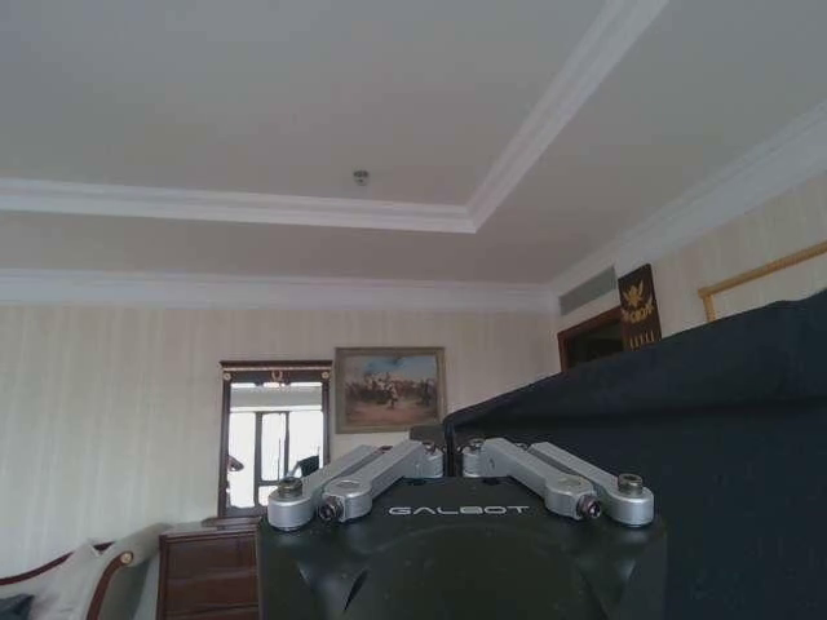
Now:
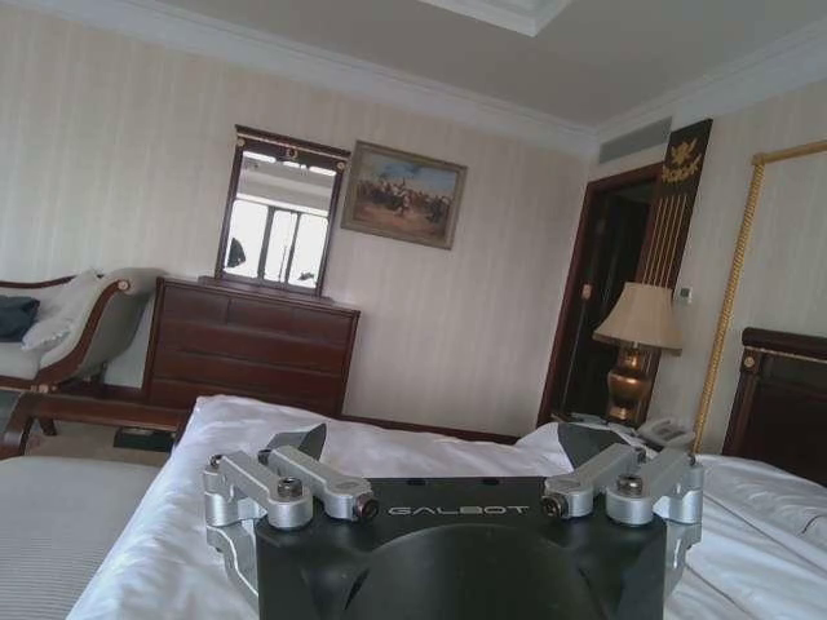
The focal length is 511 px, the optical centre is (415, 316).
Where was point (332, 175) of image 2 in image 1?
[319, 385]
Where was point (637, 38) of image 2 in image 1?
[563, 216]
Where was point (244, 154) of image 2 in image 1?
[232, 386]
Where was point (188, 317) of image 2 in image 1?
[196, 571]
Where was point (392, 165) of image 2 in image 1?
[373, 363]
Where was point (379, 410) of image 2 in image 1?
hidden
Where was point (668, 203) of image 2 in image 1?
[638, 341]
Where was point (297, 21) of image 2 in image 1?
[265, 261]
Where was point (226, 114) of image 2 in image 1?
[210, 352]
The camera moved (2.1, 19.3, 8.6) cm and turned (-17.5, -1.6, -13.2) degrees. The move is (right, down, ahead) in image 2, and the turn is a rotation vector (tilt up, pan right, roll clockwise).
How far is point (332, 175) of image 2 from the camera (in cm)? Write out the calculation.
In image 1: (319, 385)
Lens distortion: small
With the camera's turn undone = (319, 385) rotated by (17.5, 1.6, 13.2) degrees = (337, 207)
Disparity in y = 207 - 175 = 32 px
Pixels from centre = 207 - 316 = -109 px
Depth = (focal length · move down - pixels from centre · move ahead) / disparity = (511 · 19.3 - (-109) · 8.6) / 32 = (9862.3 - (-937.4)) / 32 = 10799.7 / 32 = 337.5 cm
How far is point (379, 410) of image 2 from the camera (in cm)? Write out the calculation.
In image 1: hidden, so can't triangulate
Depth ≈ 365.3 cm
